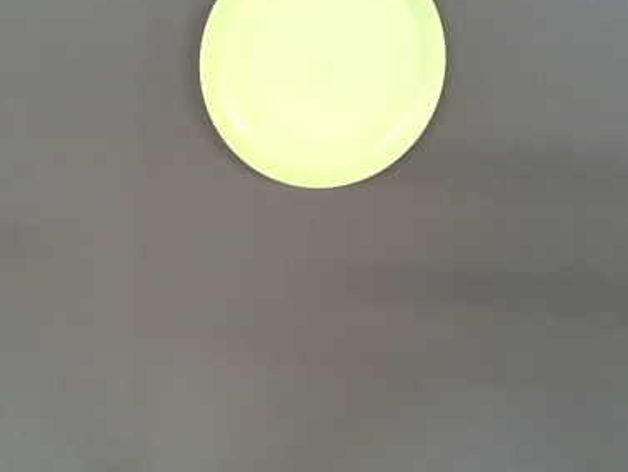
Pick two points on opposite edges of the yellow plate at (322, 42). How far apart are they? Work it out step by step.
Physical size ≈ 18.5 cm
Edges: (200, 61), (443, 61)
Size in the image = 443 - 200 = 243 px
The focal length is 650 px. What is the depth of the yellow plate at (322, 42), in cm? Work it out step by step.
Depth = focal length * physical size / size in the image = 650 * 18.5 / 243 = 49.5 cm
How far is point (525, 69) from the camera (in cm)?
49.7
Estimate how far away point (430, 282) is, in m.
0.57
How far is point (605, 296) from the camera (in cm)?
57.2
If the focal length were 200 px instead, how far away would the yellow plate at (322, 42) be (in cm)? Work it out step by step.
Depth = focal length * physical size / size in the image = 200 * 18.5 / 243 = 15.2 cm
